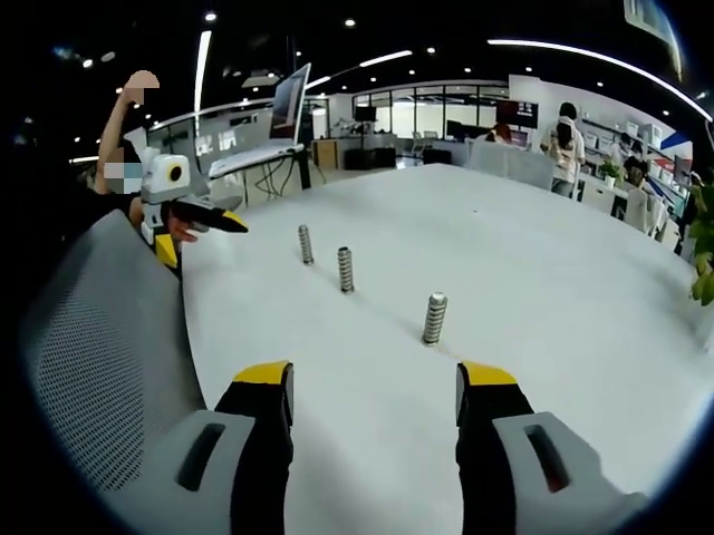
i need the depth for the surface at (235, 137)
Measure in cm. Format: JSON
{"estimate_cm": 420.1}
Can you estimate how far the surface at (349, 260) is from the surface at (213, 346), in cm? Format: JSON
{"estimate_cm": 18.2}
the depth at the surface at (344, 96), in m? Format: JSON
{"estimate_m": 4.924}
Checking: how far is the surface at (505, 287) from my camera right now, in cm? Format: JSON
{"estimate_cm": 27.5}
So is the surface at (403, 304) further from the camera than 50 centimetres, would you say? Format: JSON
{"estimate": false}
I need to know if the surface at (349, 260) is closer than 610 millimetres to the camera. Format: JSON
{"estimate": true}
